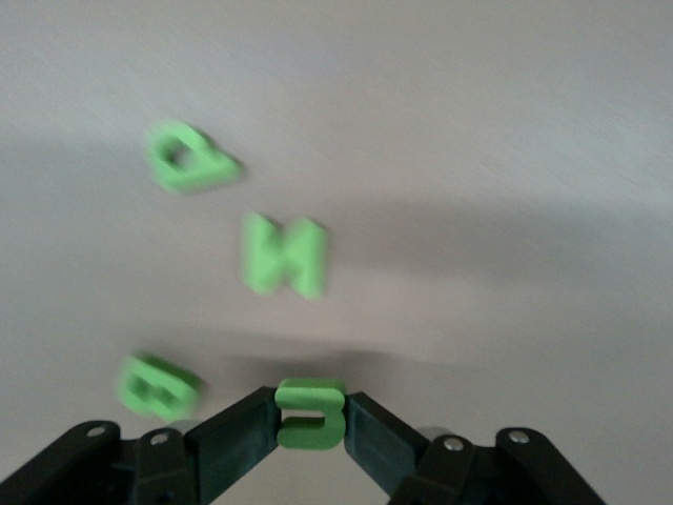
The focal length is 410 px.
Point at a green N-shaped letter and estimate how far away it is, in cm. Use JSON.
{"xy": [277, 257], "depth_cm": 17.0}
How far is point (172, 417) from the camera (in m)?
0.18
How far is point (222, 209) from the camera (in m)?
0.17
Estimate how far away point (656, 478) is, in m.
0.19
